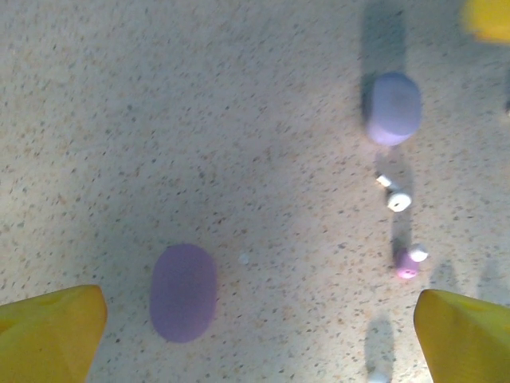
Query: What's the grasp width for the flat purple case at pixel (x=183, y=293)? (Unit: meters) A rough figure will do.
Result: ~0.04m.
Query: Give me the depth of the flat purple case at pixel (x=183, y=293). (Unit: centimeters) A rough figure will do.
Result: ~19cm.
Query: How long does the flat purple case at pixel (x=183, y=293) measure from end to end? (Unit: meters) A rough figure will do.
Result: ~0.06m.
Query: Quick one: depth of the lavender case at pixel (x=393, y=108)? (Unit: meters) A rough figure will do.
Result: ~0.24m.
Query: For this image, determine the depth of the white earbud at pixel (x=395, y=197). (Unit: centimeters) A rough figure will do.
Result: ~23cm.
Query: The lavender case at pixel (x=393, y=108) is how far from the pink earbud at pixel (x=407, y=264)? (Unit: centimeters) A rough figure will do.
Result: ~12cm.
